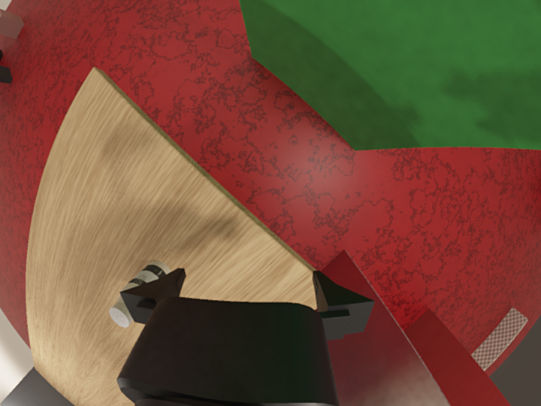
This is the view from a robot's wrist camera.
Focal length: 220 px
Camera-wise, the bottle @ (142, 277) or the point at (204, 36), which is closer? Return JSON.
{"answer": "bottle @ (142, 277)"}
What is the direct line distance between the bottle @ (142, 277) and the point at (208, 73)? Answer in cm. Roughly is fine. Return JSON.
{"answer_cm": 85}
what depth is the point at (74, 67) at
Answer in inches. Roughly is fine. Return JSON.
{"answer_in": 30}
